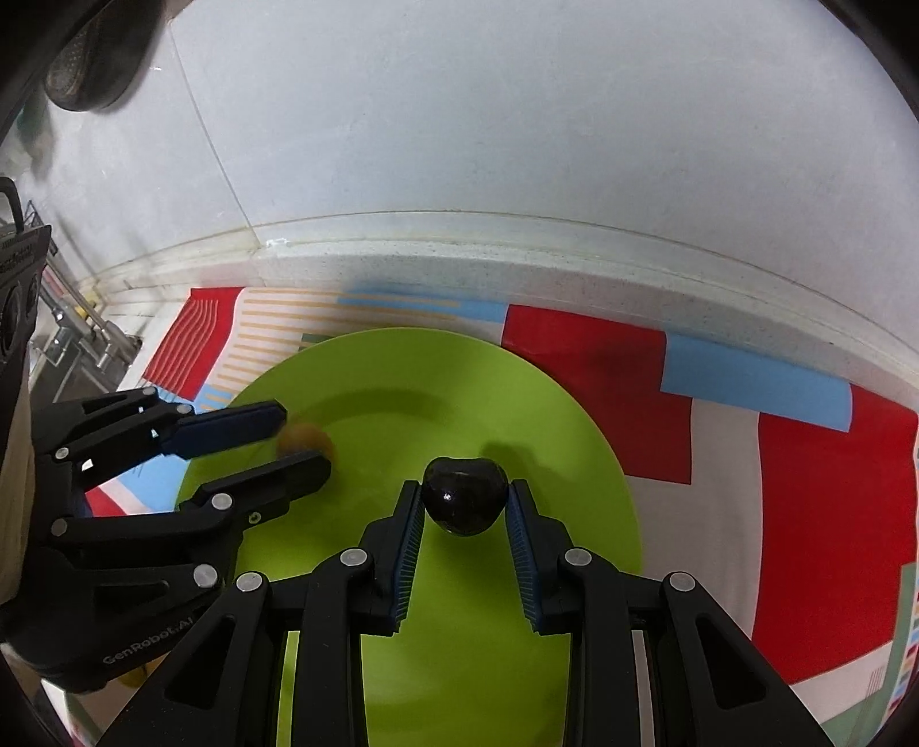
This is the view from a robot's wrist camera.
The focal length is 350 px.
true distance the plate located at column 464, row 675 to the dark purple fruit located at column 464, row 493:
8 centimeters
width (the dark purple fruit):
3 centimeters
